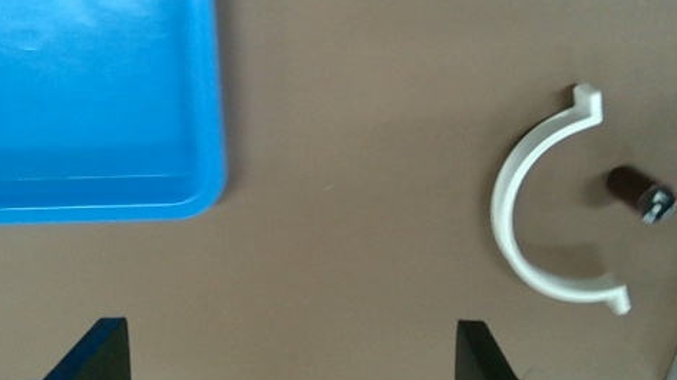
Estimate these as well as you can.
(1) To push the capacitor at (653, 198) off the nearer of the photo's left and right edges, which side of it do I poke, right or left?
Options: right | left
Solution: left
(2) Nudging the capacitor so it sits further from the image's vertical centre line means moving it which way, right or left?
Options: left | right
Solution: right
